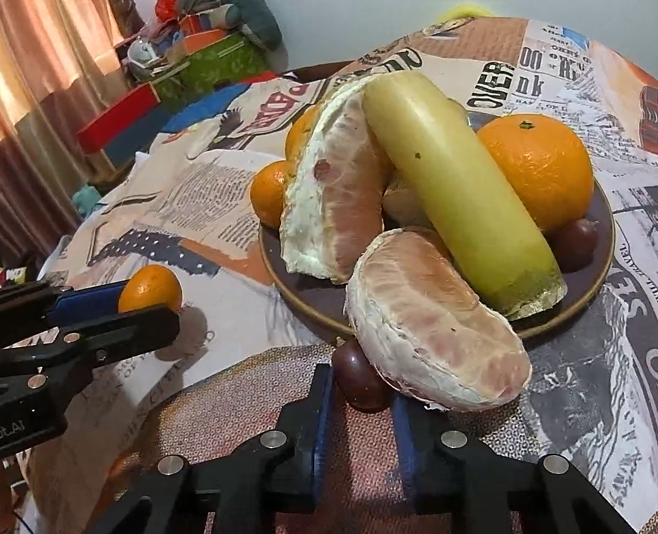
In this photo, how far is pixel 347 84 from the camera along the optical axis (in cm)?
14.8

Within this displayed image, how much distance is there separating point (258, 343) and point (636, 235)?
0.687ft

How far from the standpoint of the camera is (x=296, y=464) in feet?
0.23

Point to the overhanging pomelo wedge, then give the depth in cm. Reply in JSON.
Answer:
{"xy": [434, 326], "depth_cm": 9.0}

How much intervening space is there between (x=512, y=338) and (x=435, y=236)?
61 millimetres

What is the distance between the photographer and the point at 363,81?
15.0 centimetres

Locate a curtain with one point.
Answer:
[5, 60]

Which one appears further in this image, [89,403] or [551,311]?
[89,403]

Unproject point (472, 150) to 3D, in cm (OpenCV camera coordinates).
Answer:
(5.2, -4.5, 11.2)

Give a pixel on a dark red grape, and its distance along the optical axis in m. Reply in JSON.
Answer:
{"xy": [363, 377], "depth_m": 0.108}

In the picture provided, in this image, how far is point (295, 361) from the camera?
0.464ft

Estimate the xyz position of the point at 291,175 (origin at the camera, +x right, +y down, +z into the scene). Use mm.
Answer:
(-16, -39, 140)

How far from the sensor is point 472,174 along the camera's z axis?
4.31 inches

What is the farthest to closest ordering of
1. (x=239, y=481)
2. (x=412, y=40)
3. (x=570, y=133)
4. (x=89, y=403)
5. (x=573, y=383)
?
1. (x=412, y=40)
2. (x=89, y=403)
3. (x=570, y=133)
4. (x=573, y=383)
5. (x=239, y=481)

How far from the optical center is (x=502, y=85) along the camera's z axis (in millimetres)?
331

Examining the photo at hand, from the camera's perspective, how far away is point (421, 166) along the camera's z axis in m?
0.12

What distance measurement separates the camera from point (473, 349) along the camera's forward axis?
8.5cm

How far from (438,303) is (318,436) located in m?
0.05

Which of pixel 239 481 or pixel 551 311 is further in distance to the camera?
pixel 551 311

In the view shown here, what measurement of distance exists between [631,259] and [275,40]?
171.3 cm
